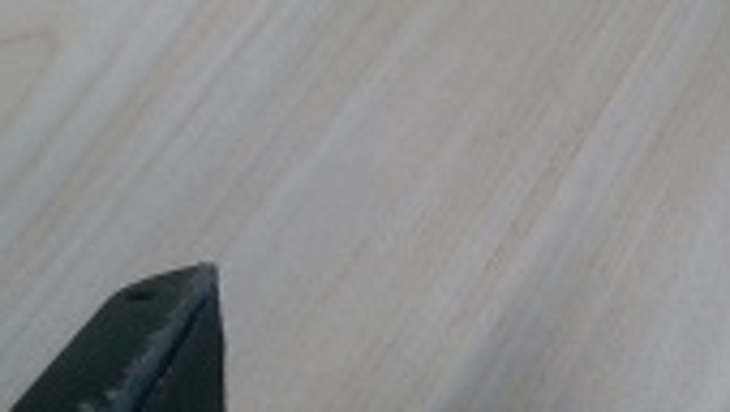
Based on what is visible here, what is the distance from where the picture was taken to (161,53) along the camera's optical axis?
0.167m

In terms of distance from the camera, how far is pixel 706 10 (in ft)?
0.627

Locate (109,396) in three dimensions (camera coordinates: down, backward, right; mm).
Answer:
(14, -70, -19)

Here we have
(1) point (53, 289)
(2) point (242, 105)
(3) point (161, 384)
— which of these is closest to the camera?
(3) point (161, 384)

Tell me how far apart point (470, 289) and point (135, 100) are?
65 millimetres

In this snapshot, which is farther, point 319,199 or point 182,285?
point 319,199

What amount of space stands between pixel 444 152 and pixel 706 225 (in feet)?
0.162

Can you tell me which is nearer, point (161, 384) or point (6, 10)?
point (161, 384)

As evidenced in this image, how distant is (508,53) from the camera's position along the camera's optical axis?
178 millimetres

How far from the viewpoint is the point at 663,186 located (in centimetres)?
16.8

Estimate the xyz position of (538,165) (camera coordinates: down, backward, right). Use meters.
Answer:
(-0.007, -0.166, 0.031)

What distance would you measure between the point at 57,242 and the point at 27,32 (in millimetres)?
41

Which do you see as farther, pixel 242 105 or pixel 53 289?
pixel 242 105

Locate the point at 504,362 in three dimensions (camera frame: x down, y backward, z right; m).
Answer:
(0.025, -0.147, 0.023)

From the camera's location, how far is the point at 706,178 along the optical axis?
0.559 ft

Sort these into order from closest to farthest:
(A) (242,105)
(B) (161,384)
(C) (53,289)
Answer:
(B) (161,384) < (C) (53,289) < (A) (242,105)

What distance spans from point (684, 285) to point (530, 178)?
0.033 m

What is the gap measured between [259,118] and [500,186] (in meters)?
0.043

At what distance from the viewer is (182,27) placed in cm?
17.0

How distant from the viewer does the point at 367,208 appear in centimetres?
15.8

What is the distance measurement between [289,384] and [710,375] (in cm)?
7.0

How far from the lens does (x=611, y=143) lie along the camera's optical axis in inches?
6.74

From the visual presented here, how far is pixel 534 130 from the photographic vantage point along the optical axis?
0.170 metres
